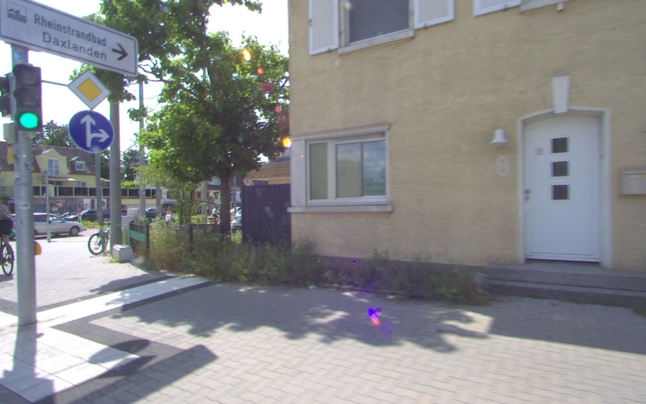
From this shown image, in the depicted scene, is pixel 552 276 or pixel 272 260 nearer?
pixel 552 276

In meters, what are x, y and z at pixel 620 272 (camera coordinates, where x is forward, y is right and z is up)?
(5.08, 4.08, -0.92)

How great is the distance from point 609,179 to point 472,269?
7.34ft

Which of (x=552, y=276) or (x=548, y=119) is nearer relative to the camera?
(x=552, y=276)

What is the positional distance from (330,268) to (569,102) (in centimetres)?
460

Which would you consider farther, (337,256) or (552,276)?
(337,256)

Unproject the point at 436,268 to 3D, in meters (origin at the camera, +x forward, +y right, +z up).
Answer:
(6.17, 1.88, -1.07)

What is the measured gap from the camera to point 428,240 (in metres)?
6.39

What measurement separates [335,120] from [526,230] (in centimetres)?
384

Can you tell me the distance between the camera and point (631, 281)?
186 inches

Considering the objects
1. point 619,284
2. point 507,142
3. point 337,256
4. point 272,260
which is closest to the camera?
point 619,284

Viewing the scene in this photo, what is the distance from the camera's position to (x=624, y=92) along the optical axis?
5.08m

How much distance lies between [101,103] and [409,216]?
518 centimetres

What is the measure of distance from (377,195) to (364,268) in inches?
58.7

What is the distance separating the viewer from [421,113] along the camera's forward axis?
644cm

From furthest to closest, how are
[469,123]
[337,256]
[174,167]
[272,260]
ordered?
1. [174,167]
2. [337,256]
3. [272,260]
4. [469,123]

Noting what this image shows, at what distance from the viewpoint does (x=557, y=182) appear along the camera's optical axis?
18.8 ft

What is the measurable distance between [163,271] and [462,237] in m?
6.06

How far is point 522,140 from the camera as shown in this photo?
5691 millimetres

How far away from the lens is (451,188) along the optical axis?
621 cm

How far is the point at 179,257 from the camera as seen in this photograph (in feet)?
26.6

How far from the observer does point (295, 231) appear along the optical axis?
778 cm

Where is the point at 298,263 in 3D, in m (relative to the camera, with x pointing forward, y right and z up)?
(6.75, -0.45, -1.08)
